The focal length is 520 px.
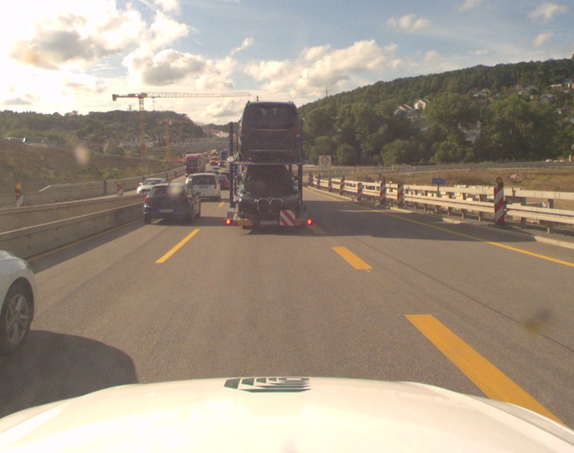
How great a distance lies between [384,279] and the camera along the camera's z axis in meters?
8.10

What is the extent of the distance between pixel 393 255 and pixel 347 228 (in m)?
5.60

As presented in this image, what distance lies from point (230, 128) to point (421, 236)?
7622 mm

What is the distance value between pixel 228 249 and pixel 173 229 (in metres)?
5.26

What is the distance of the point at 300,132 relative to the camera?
17.9m

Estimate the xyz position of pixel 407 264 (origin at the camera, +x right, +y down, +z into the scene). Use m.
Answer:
(2.11, 0.63, 9.42)

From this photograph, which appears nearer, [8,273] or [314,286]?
[8,273]

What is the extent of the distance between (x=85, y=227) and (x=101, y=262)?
4.62 metres

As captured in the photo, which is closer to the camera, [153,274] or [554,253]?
[153,274]

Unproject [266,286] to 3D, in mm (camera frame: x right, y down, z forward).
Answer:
(-316, 838, 7579)

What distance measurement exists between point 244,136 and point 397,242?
17.7 ft

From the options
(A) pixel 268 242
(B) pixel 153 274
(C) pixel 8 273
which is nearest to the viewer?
(C) pixel 8 273

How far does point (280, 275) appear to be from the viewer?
27.8ft

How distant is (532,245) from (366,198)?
22512mm

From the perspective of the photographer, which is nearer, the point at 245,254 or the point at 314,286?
the point at 314,286

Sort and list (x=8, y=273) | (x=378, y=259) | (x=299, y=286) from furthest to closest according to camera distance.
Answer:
(x=378, y=259) > (x=299, y=286) > (x=8, y=273)

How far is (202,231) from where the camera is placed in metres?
15.4

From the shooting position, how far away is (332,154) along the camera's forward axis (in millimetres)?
53133

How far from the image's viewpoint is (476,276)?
8.28 meters

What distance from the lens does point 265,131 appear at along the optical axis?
1495cm

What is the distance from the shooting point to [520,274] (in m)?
8.44

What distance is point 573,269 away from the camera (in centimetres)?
893

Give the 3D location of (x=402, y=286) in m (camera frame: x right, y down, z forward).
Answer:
(1.59, 0.81, 7.45)
